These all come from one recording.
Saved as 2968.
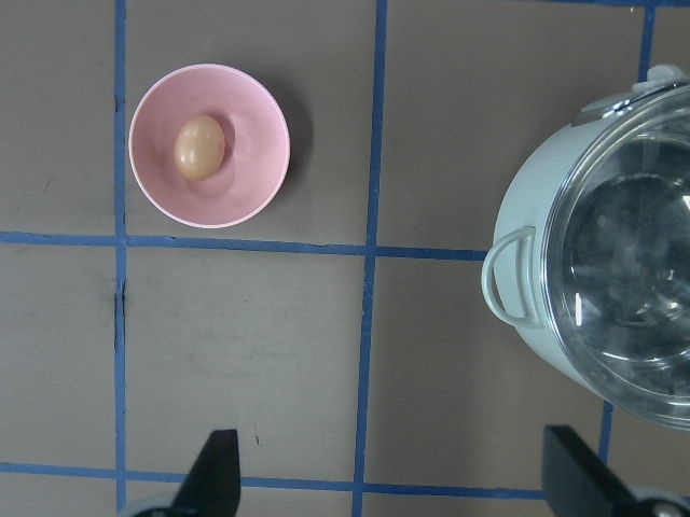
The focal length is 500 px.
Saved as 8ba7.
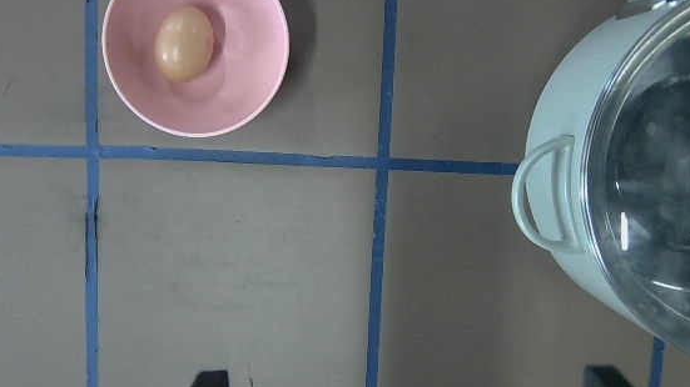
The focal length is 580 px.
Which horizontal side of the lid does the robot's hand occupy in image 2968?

left

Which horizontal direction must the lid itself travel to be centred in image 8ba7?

left

